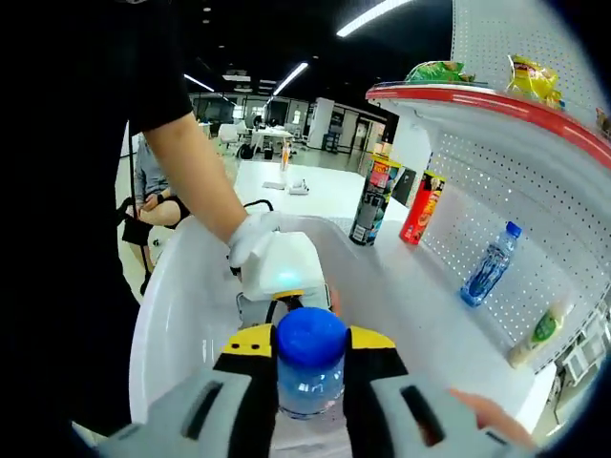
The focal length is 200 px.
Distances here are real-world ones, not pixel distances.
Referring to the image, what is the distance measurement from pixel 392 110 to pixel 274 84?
6510 mm

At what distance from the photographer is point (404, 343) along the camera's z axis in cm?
25.1

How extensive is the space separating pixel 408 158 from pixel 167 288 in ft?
11.08

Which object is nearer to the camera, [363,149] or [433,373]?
[433,373]

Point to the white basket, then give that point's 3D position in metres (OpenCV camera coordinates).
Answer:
(186, 305), at (-0.208, 0.124, 0.262)

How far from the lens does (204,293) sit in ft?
1.21

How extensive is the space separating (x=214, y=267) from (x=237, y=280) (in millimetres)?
66

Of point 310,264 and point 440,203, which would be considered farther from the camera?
point 440,203

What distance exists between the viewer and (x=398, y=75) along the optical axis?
2764 mm

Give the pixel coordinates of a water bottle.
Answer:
(487, 266)

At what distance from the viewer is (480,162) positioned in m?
0.38

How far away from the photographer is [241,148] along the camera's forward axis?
4838 millimetres

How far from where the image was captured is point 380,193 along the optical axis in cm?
40.4

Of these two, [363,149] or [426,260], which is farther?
[363,149]

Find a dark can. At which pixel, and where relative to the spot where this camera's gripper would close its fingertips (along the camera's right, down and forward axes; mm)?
(368,200), offset (105, -118, 296)

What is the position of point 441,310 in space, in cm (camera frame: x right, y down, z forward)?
(25.6, 16.3, 32.3)

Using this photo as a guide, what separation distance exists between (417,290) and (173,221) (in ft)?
3.97

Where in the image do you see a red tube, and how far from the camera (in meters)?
[417,209], 0.496 meters

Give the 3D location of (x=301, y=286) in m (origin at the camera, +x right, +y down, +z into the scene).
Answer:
(-0.010, 0.044, 0.151)

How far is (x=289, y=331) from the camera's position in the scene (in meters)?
0.10

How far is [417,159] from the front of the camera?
2.67 meters

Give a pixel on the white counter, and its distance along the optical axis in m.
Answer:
[420, 296], 0.353 m

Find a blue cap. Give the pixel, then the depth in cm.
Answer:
(310,348), 8.9 cm
